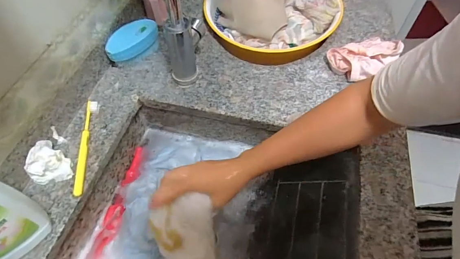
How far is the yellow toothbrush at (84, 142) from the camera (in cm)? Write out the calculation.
Edge pixels: (93, 101), (76, 197)
Actual size across the line of sight ~ 15.7 cm
Size in pixels = sqrt((93 - 76)**2 + (197 - 101)**2) = 97 px
Focal length ~ 290 px
Distance from the camera = focal length * actual size / size in pixels = 290 * 15.7 / 97 = 46.9 cm
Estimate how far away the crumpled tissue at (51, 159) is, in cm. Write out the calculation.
Edge pixels: (51, 126), (51, 180)
Actual size across the line of sight ~ 8.3 cm
Size in pixels = 180 - 126 = 54 px
Distance from the camera = focal length * actual size / size in pixels = 290 * 8.3 / 54 = 44.6 cm
